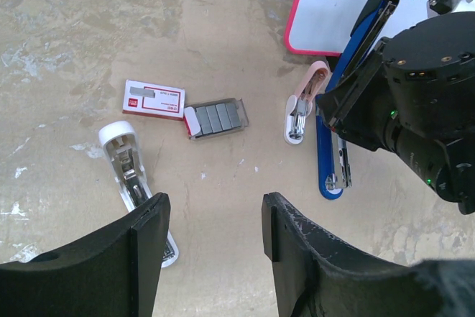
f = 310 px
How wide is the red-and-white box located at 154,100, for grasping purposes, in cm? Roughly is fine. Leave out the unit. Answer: 4
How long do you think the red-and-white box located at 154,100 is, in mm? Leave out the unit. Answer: 68
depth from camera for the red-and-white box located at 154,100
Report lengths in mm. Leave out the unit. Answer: 356
